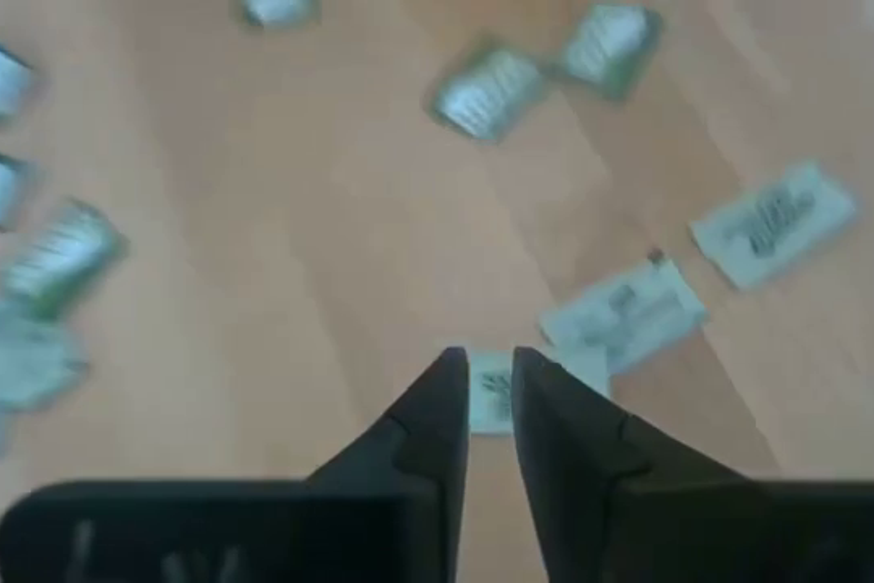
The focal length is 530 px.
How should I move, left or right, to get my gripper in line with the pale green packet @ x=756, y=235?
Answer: right
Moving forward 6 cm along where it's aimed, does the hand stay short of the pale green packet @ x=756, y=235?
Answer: yes
